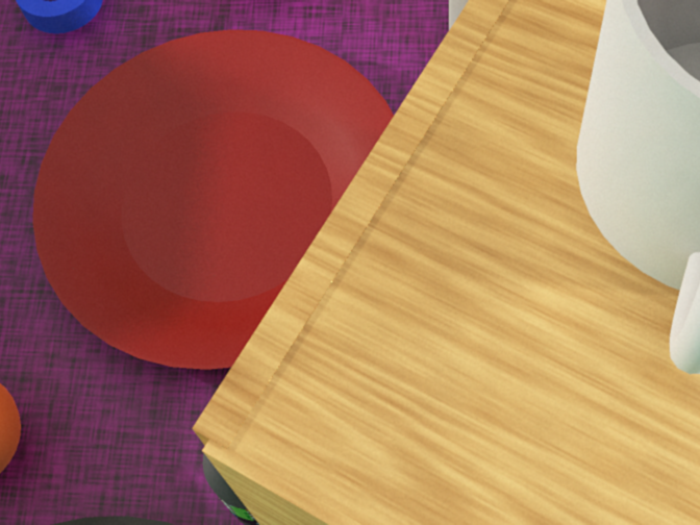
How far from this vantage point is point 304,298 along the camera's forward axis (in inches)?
11.86

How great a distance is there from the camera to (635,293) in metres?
0.295

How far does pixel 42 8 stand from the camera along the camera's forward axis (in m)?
0.742

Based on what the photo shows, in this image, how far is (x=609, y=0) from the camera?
9.75 inches

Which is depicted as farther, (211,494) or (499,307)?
(211,494)

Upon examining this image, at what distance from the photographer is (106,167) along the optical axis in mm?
699

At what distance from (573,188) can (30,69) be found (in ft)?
1.729

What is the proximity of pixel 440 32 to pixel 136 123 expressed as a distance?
8.05 inches

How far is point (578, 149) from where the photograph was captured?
1.011 ft

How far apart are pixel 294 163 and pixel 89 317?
157 mm

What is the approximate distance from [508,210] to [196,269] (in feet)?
1.272

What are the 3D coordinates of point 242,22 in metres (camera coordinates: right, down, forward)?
(-0.072, -0.160, 0.747)

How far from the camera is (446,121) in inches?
12.63

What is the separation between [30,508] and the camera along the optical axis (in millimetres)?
622

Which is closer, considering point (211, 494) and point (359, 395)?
point (359, 395)

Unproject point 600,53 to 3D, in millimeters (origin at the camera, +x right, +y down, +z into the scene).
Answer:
(59, -49, 262)

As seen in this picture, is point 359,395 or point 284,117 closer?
point 359,395
